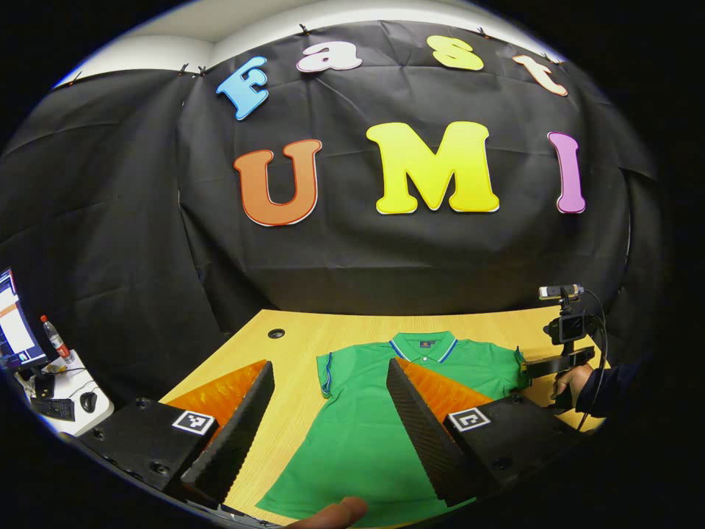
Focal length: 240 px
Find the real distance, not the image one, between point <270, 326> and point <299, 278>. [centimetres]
About 20.1 centimetres.

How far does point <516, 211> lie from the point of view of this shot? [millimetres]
I'd say 526 millimetres.

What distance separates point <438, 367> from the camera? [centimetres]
Around 43.3 centimetres.

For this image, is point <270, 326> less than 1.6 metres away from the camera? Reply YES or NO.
YES

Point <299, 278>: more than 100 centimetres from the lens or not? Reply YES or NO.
NO

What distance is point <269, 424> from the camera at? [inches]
It's roughly 12.4 inches from the lens.

